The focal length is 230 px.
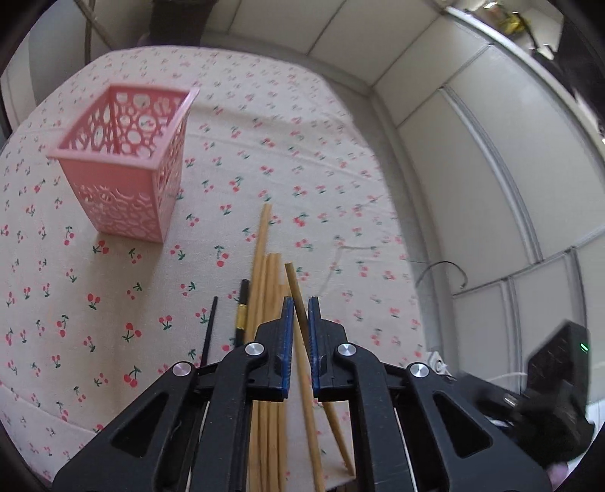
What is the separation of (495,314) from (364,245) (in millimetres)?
542

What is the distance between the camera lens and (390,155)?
929mm

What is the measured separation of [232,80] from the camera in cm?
27.4

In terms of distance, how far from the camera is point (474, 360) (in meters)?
0.493

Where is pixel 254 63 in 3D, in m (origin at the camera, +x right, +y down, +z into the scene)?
(-0.086, -0.333, 0.319)

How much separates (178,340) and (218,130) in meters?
0.225

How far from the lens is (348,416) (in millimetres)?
181

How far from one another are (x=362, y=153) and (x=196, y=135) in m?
0.253

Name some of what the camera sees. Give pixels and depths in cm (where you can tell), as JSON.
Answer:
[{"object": "cherry tablecloth", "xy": [95, 303]}, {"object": "pink basket", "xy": [127, 163], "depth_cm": 8.2}]

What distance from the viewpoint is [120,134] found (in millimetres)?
125

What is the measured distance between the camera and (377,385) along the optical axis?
0.060 metres

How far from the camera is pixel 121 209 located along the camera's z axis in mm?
119

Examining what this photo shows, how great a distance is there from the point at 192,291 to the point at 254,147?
0.174 metres

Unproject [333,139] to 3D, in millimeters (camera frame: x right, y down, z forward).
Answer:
(47, -163, 325)

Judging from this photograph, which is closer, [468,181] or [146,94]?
[146,94]

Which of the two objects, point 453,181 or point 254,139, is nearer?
point 254,139

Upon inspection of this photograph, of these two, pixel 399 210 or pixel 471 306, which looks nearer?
pixel 471 306

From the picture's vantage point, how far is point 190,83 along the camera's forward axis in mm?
236
